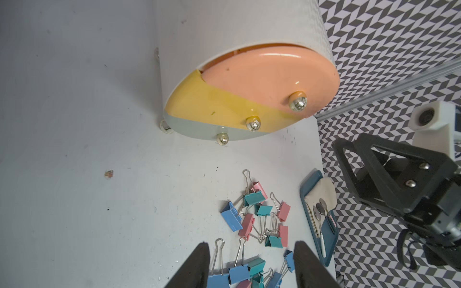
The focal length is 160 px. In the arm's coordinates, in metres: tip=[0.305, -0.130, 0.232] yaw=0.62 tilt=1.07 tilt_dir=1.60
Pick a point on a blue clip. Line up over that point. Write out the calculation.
Blue clip: pixel (231, 216)
Going straight down, the gripper lands at: (139, 228)
Gap right in the picture ≈ 0.159 m
Gap up in the picture ≈ 0.015 m
Picture right, in the arm's axes = (cos(yaw), sin(yaw)) = (cos(0.62), sin(0.62)) = (0.814, 0.581)
Picture up, in the arm's axes = (-sin(yaw), cos(yaw)) = (-0.581, 0.814)
Move = gap right × picture right + gap up × picture up = 0.159 × (0.814, 0.581) + 0.015 × (-0.581, 0.814) = (0.121, 0.105) m
Goal = tip + move = (0.305, -0.130) + (0.121, 0.105) = (0.426, -0.025) m
Distance to move = √(0.121² + 0.105²) = 0.160 m
Lined up to begin with (within 0.02 m)? 0.160 ≥ 0.02, so no
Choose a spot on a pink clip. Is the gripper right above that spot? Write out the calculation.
Pink clip: pixel (248, 220)
Going straight down, the gripper lands at: (139, 228)
Gap right in the picture ≈ 0.217 m
Gap up in the picture ≈ 0.008 m
Picture right, in the arm's axes = (cos(yaw), sin(yaw)) = (cos(0.62), sin(0.62)) = (0.814, 0.581)
Picture up, in the arm's axes = (-sin(yaw), cos(yaw)) = (-0.581, 0.814)
Move = gap right × picture right + gap up × picture up = 0.217 × (0.814, 0.581) + 0.008 × (-0.581, 0.814) = (0.172, 0.133) m
Goal = tip + move = (0.305, -0.130) + (0.172, 0.133) = (0.477, 0.003) m
Distance to move = √(0.172² + 0.133²) = 0.217 m
Lined up (within 0.02 m)? 0.217 ≥ 0.02, so no
